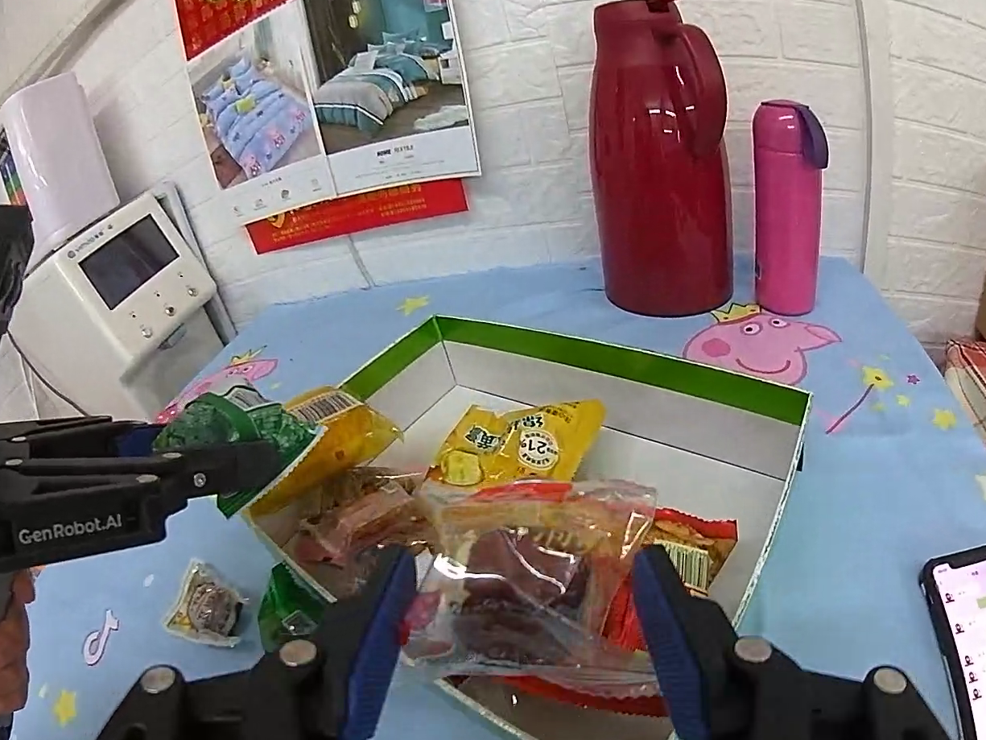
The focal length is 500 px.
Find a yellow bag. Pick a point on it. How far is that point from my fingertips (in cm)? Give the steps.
Where the fingertips would meet: at (525, 566), depth ≈ 12.9 cm
Yellow bag: at (492, 448), depth ≈ 28.5 cm
Forward = object depth - fingertip depth = 28.5 - 12.9 = 15.6 cm
Right of the fingertips ≈ -1.8 cm
Down from the fingertips ≈ -2.6 cm
Straight-line distance = √(forward² + right² + down²) = √(15.6² + (-1.8)² + (-2.6)²) = 15.9 cm
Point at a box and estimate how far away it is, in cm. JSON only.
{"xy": [711, 437], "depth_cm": 28.8}
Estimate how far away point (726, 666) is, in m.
0.073
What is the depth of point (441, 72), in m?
0.430
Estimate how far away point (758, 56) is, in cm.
36.3
